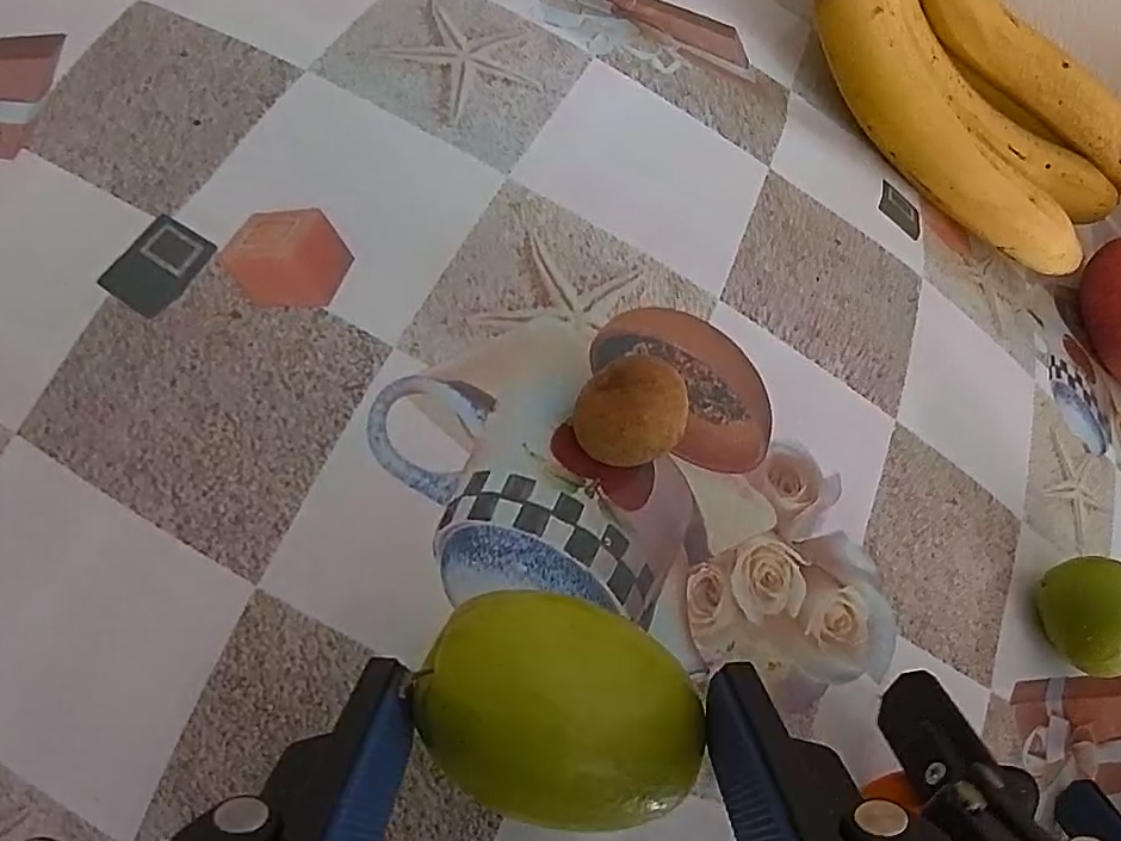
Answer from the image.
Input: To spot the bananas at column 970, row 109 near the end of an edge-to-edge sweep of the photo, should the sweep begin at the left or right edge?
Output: left
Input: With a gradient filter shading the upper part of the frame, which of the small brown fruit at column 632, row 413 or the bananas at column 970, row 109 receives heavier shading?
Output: the bananas
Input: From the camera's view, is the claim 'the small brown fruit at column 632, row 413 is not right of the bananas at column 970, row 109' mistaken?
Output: no
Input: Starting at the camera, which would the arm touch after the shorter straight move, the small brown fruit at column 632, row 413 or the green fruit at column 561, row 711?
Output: the green fruit
